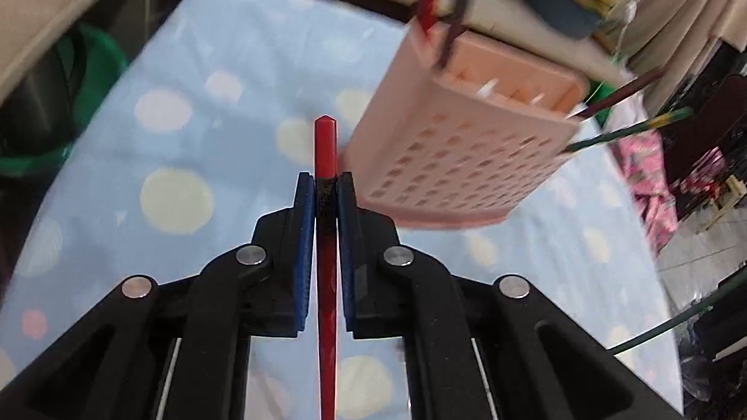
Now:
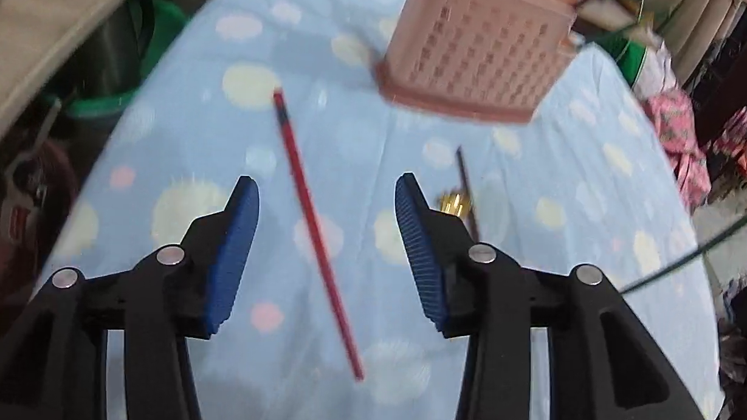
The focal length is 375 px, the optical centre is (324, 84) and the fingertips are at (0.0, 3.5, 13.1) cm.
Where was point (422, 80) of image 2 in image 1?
[389, 196]
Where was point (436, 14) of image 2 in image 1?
[416, 131]
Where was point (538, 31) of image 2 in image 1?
[536, 146]
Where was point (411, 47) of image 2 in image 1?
[381, 161]
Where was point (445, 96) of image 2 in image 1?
[415, 208]
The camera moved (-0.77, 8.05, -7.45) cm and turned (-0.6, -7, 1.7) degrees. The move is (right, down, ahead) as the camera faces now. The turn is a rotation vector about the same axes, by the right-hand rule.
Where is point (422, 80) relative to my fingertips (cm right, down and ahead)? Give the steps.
In image 1: (389, 196)
Lens distortion: small
With the camera's turn undone = (389, 196) rotated by (0.6, 7, -1.7) degrees = (441, 192)
Shift in y = 192 - 80 = 112 px
Pixels from centre = 192 - 84 = 108 px
Depth = (focal length × move down - pixels from centre × move ahead) / shift = (375 × 8.05 - 108 × (-7.45)) / 112 = (3018.75 - (-804.6)) / 112 = 3823.35 / 112 = 34.1 cm
Right of the camera ≈ 9.1 cm
Down from the camera ≈ -0.4 cm
From the fingertips = (right, down, depth) - fingertips = (9.1, -0.4, 34.1) - (0.0, 3.5, 13.1) = (9.1, -3.9, 21.0) cm
Would closing now pinch that exact spot? no
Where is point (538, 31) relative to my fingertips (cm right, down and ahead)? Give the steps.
In image 1: (536, 146)
Lens distortion: too large to triangulate
Depth by eye ≈ 28.6 cm
Right of the camera ≈ 18.6 cm
Down from the camera ≈ -4.6 cm
From the fingertips = (right, down, depth) - fingertips = (18.6, -4.6, 28.6) - (0.0, 3.5, 13.1) = (18.6, -8.1, 15.5) cm
Would closing now pinch that exact spot? no
